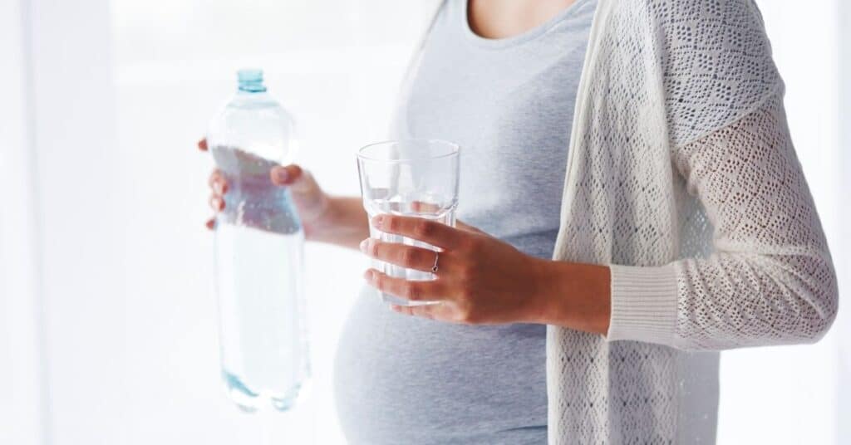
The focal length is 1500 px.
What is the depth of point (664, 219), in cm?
125.7
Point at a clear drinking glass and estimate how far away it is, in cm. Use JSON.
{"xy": [409, 194], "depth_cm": 124.4}
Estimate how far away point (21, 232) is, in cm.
193.0
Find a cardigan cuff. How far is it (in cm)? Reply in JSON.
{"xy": [643, 304], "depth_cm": 122.5}
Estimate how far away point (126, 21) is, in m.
2.034
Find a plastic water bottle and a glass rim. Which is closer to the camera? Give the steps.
Plastic water bottle: at (258, 253), depth ≈ 158.9 cm
Glass rim: at (409, 159), depth ≈ 121.8 cm
Depths: 121.8 < 158.9
Answer: glass rim
